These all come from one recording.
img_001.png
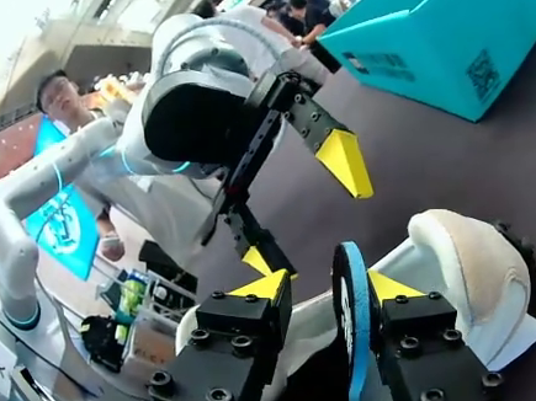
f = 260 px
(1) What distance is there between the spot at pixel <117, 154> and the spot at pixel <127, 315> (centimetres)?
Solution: approximately 172.1 centimeters
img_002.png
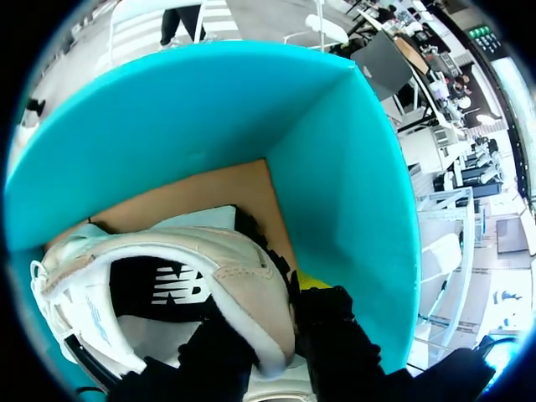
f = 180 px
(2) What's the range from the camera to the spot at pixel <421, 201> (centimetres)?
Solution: approximately 138.6 centimeters
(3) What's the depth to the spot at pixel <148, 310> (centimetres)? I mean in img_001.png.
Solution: approximately 172.7 centimeters
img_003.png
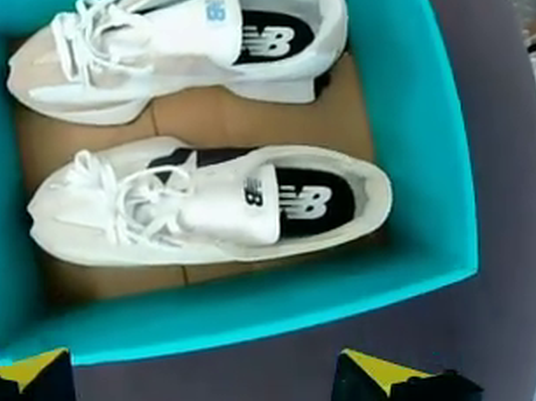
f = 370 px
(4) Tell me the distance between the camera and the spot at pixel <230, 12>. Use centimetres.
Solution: approximately 23.6 centimeters
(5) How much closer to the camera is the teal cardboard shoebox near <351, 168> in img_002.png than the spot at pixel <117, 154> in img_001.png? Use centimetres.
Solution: 45.9 centimeters
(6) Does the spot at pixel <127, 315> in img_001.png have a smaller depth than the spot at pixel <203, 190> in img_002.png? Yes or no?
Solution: no
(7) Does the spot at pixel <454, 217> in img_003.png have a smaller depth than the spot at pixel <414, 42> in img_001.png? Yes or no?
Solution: no
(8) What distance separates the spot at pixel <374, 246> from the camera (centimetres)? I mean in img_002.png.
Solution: approximately 8.3 centimeters
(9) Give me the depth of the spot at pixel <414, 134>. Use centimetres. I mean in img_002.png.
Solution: approximately 126.8 centimeters
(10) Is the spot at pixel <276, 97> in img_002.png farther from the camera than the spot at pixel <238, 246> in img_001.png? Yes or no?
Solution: no
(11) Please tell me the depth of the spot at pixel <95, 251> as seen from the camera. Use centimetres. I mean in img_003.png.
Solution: approximately 25.7 centimeters
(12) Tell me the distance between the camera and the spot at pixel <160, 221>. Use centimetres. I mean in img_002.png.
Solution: approximately 13.6 centimeters
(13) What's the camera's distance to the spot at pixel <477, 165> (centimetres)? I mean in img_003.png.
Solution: approximately 40.0 centimeters
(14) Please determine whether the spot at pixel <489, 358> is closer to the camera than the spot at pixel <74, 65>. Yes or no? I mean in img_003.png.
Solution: no
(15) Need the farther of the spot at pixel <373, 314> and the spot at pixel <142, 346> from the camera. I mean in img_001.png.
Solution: the spot at pixel <142, 346>
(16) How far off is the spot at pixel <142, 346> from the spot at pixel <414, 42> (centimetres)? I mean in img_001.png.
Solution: approximately 218.3 centimeters
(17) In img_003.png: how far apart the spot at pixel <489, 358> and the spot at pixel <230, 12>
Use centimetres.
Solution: approximately 52.0 centimeters
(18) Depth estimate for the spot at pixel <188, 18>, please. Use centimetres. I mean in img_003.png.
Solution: approximately 23.5 centimeters
